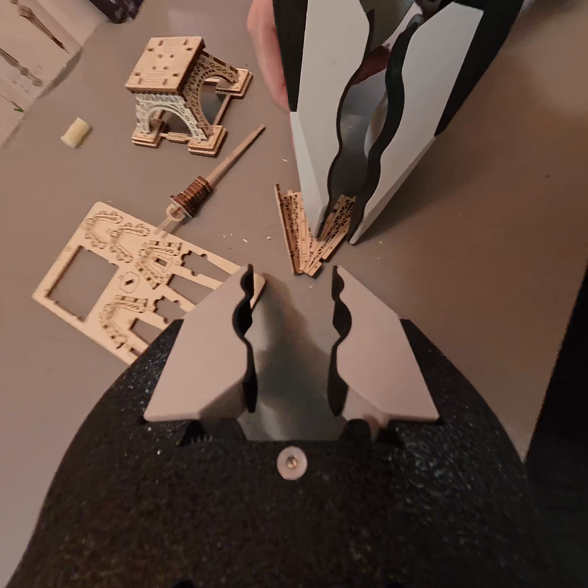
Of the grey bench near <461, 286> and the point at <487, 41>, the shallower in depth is the point at <487, 41>.
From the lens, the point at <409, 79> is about 4.1 inches away.
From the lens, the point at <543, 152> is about 5.9 inches away.
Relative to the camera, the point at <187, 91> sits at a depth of 7.0 inches.
